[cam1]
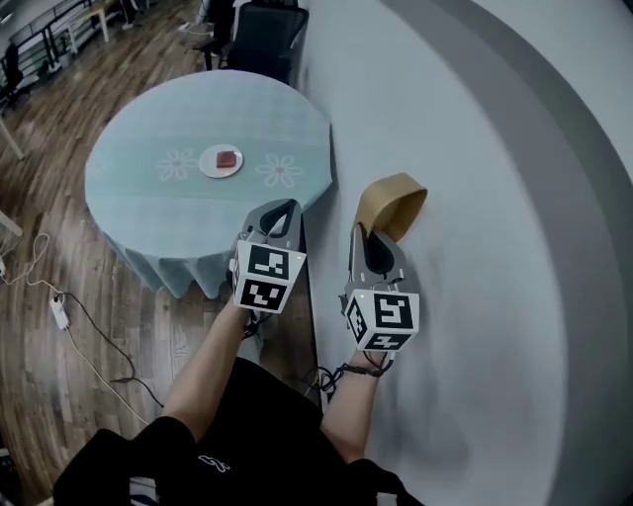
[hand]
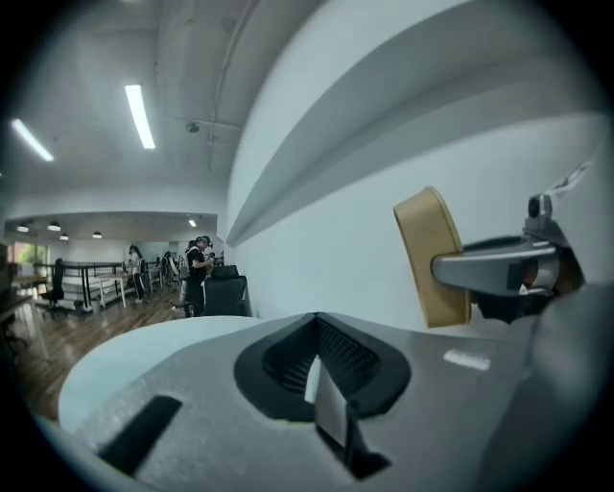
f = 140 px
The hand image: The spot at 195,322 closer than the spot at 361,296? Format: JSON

{"result": false}

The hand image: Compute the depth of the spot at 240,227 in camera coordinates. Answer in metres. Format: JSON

{"result_m": 1.529}

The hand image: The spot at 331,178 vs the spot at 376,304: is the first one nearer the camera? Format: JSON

{"result": false}

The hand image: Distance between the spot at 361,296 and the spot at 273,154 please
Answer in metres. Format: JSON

{"result_m": 0.519}

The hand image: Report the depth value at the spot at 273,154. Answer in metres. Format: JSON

{"result_m": 0.436}

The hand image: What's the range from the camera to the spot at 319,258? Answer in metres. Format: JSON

{"result_m": 0.503}

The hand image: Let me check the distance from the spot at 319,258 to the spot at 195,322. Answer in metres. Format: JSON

{"result_m": 0.874}

